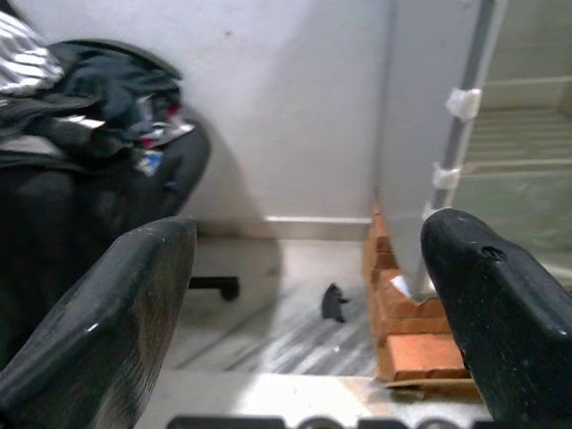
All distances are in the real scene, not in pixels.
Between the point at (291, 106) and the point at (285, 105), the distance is 1.8 cm.
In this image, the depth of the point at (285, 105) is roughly 99.6 cm.
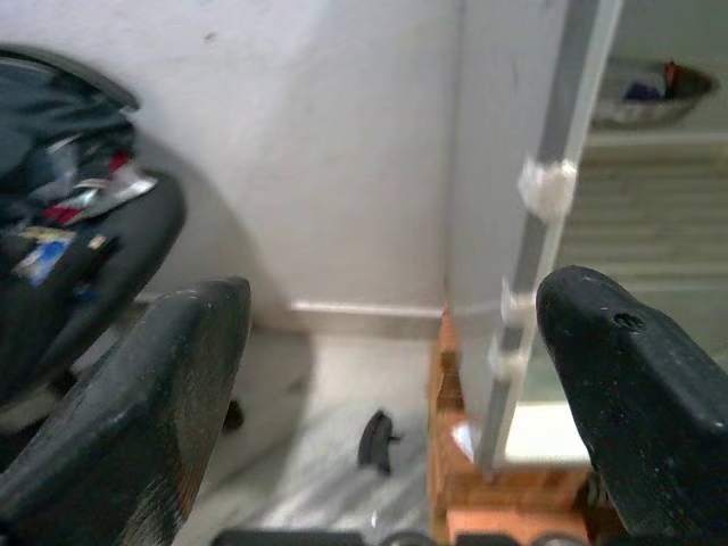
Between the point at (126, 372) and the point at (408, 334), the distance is 103.4 cm.
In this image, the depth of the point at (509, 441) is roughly 62.8 cm.
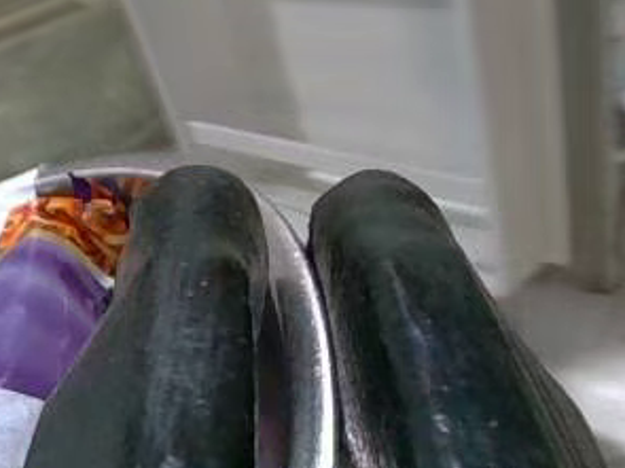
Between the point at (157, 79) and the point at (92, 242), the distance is 70.1 cm.
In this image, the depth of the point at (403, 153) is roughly 77.1 cm.
